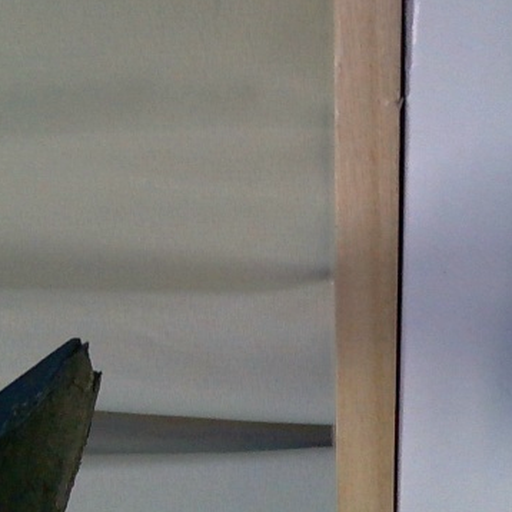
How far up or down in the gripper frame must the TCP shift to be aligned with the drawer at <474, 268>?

up 0.014 m

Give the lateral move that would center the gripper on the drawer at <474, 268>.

right 0.026 m

